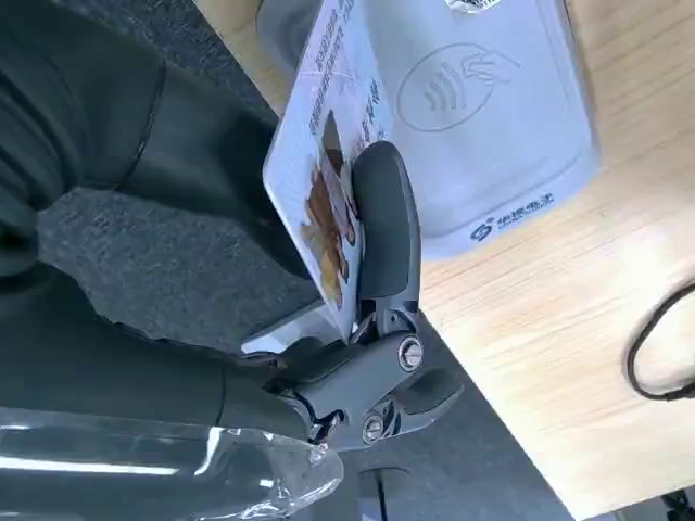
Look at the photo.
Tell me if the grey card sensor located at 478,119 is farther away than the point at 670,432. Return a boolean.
False
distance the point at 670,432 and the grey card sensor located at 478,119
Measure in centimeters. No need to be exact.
About 38 centimeters.
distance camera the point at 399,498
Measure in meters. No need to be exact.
About 2.16 meters.
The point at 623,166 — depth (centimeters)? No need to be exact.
About 21 centimeters.
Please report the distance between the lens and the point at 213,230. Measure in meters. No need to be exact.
About 1.10 meters.
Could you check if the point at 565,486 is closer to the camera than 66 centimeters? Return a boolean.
True
